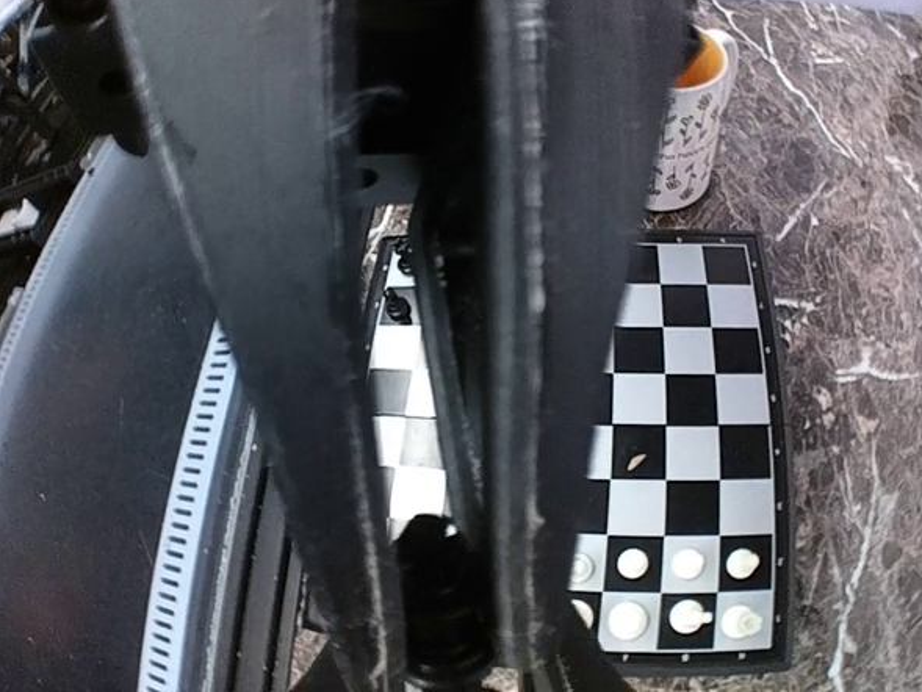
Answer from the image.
**Which way should I jog the tool to line it up with the mug, left or right?**
Right

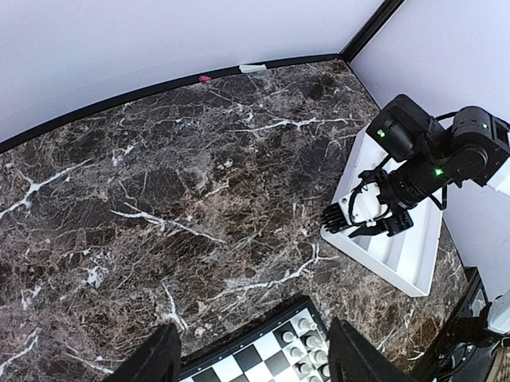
**Which way should I jog the tool to line it up with the black-framed chequered board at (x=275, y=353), left or right?**
Right

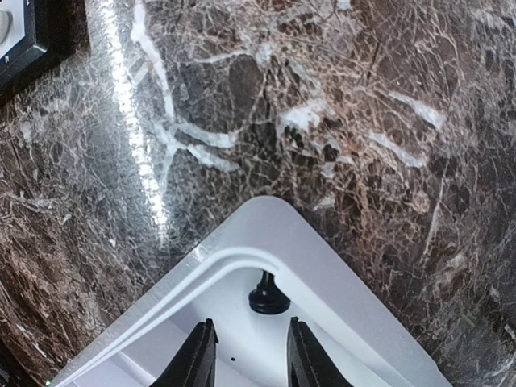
**Which way should I jog the tool to line it up with the square black-framed chessboard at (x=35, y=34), left or right?**
Left

